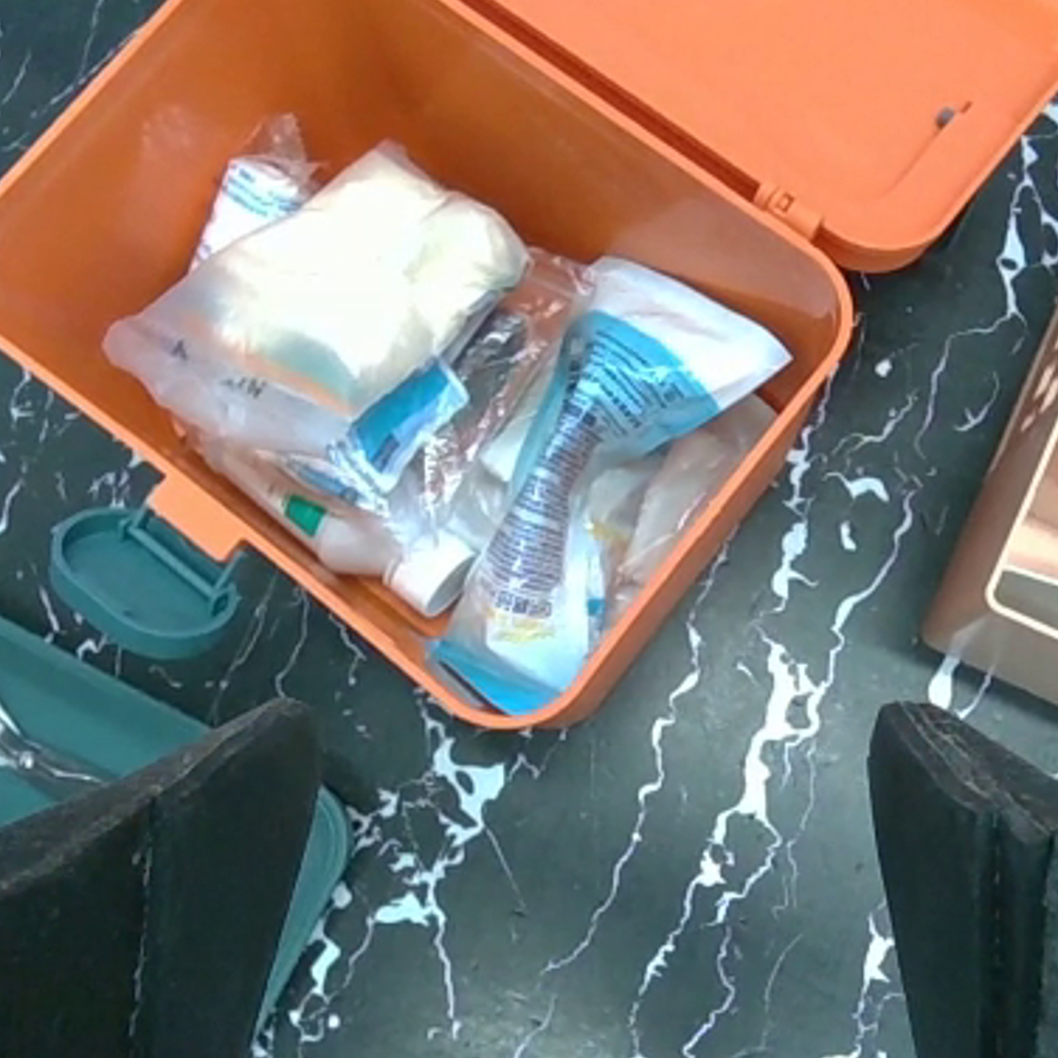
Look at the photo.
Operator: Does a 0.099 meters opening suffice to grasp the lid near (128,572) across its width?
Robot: yes
